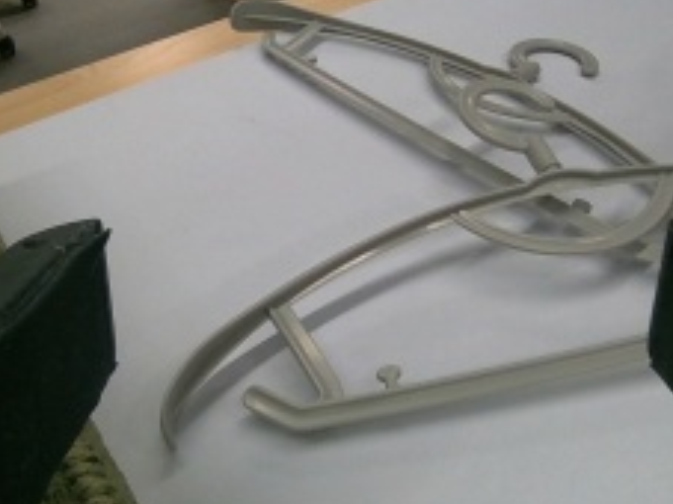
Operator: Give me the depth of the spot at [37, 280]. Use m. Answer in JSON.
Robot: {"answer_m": 0.078}
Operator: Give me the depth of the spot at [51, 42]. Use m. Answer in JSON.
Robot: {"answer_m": 1.796}
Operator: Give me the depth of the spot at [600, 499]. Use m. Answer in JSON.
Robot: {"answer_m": 0.244}
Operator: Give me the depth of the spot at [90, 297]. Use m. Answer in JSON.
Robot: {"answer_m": 0.089}
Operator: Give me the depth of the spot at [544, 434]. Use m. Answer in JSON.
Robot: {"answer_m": 0.263}
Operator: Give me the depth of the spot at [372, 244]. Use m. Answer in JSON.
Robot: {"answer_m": 0.333}
